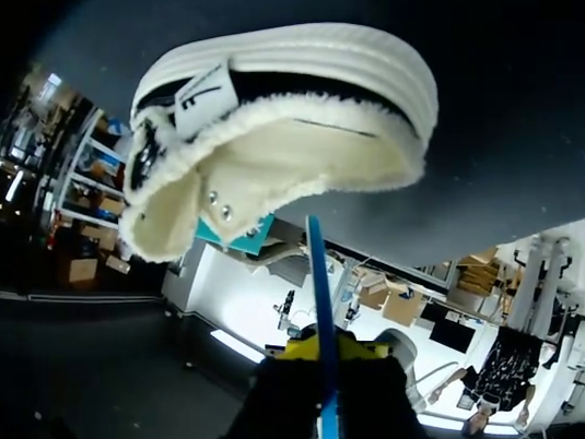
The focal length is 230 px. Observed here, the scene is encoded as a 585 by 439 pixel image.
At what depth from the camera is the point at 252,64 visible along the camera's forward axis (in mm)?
83

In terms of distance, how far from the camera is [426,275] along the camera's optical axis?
1.13 meters

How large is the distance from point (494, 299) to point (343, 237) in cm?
324.2

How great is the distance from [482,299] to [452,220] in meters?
3.38

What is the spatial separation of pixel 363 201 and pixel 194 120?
0.23 metres

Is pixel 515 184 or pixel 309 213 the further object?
pixel 309 213

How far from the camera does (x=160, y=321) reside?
3768 mm

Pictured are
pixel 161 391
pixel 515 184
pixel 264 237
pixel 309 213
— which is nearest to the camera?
pixel 515 184

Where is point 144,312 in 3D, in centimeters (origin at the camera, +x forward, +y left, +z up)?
(359.6, 301.7, -169.1)

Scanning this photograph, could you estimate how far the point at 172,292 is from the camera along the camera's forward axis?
405.4cm

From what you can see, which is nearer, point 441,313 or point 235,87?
point 235,87

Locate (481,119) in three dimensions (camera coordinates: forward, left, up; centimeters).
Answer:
(7.7, -8.9, 5.5)

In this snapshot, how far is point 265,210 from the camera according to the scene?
152mm

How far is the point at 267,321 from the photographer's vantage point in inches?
134.66

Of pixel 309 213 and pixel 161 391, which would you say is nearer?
pixel 309 213

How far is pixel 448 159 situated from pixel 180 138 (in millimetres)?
155

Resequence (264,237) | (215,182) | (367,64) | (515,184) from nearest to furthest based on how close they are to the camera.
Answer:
(367,64)
(515,184)
(215,182)
(264,237)

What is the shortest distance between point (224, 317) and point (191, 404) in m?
1.74

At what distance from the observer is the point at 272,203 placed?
0.489 feet

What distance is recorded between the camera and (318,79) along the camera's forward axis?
7.3 centimetres

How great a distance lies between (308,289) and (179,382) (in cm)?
285.2

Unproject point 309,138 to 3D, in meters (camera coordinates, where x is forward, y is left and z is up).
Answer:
(0.134, -0.009, 0.050)

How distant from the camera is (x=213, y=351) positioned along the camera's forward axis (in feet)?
11.46
